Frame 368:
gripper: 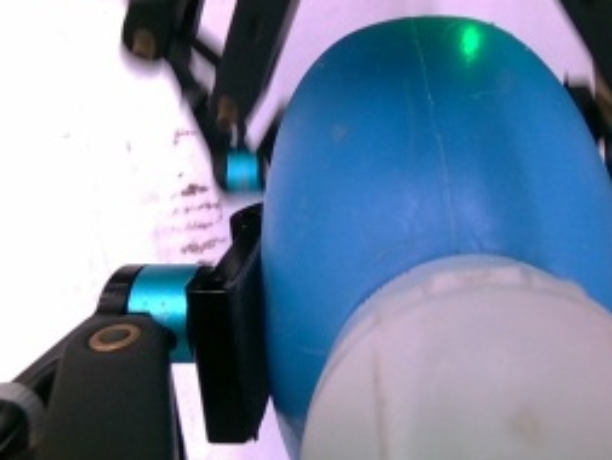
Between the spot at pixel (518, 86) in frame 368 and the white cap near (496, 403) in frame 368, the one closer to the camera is the white cap near (496, 403) in frame 368.
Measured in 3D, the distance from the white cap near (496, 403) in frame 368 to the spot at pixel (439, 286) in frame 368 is 16 mm.
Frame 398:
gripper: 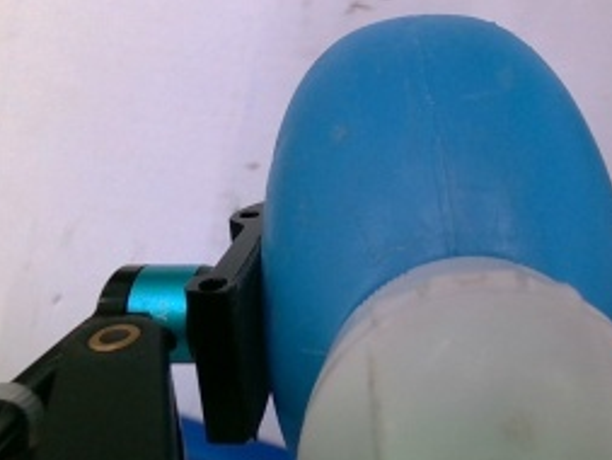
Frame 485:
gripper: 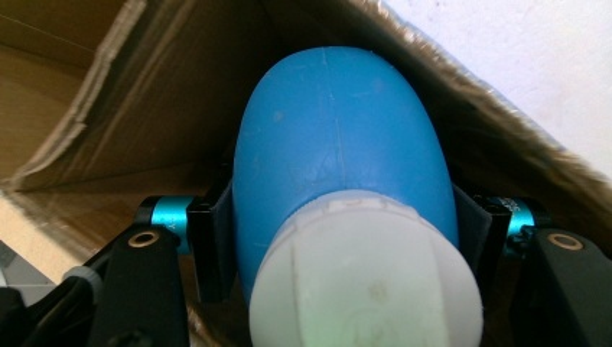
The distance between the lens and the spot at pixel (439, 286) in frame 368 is 63 mm.
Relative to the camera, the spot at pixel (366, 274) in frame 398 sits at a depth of 76 mm.
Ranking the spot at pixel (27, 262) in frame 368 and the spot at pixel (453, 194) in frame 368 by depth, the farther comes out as the spot at pixel (27, 262) in frame 368.
